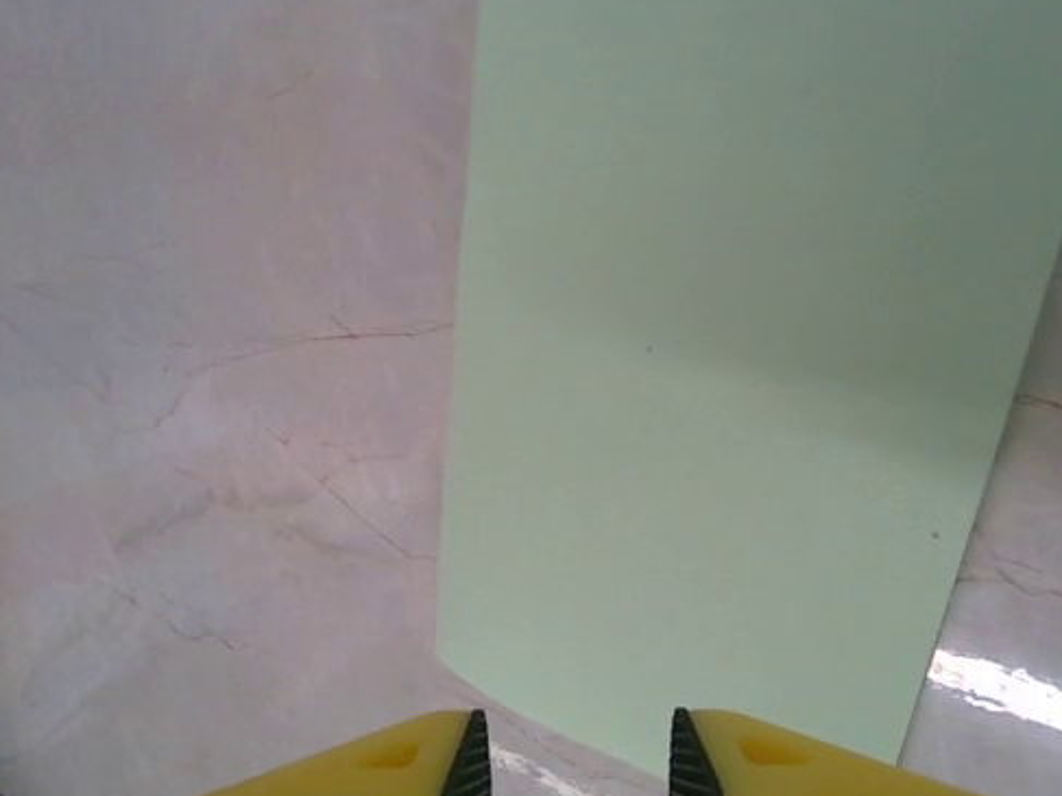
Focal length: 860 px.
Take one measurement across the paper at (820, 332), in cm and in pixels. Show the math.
Actual span ≈ 10.0 cm
Edge pixels: (459, 306), (1029, 347)
Span in pixels = √((1029 − 459)² + (347 − 306)²) = 571 px
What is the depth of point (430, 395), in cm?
17.9
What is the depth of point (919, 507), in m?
0.13
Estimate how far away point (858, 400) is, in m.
0.13
